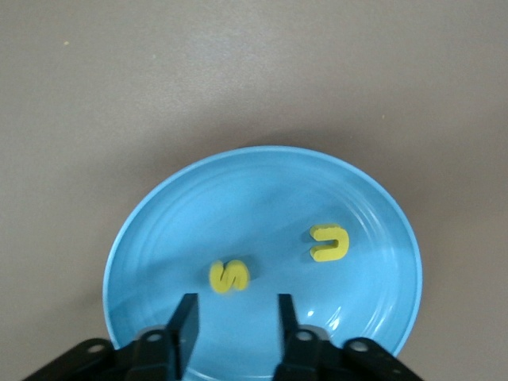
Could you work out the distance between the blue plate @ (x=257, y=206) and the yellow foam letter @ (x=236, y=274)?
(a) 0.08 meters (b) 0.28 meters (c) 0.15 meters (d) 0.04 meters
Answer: (d)
